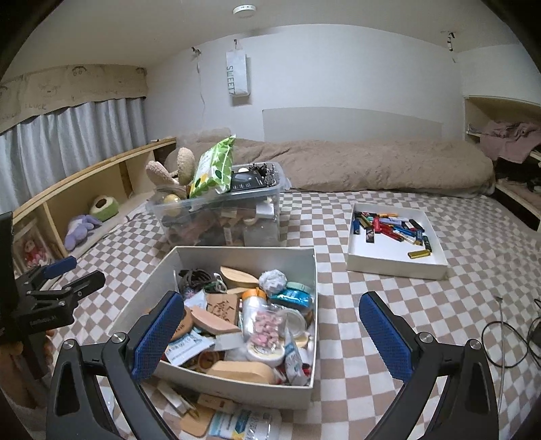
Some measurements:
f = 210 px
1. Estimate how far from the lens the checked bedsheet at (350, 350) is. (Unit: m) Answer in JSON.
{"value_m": 0.296}
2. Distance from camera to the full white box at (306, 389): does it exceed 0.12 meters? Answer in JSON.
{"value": true}
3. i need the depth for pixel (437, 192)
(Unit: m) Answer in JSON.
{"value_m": 0.760}
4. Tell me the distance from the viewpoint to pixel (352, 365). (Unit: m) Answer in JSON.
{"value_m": 0.269}
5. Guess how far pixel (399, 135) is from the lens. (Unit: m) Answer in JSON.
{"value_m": 0.985}
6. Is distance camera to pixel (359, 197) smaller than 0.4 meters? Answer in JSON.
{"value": false}
